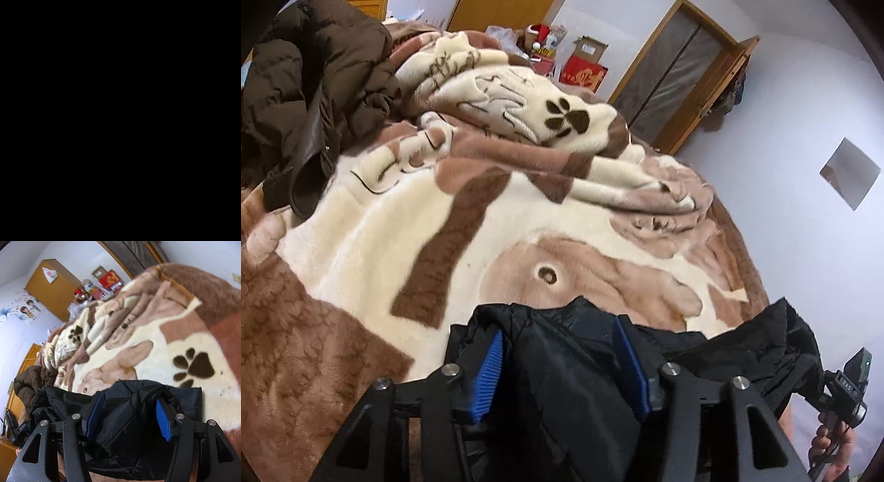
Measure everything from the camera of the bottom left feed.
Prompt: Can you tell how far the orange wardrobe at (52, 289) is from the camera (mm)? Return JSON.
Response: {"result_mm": 1674}

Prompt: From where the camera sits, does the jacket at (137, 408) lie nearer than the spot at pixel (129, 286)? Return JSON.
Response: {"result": true}

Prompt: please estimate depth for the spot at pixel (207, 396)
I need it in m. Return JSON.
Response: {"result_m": 0.188}

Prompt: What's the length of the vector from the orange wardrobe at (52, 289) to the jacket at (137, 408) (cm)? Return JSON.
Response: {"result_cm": 261.6}

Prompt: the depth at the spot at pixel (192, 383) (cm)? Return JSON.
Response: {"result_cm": 23.1}

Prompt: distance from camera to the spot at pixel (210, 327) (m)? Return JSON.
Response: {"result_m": 0.232}

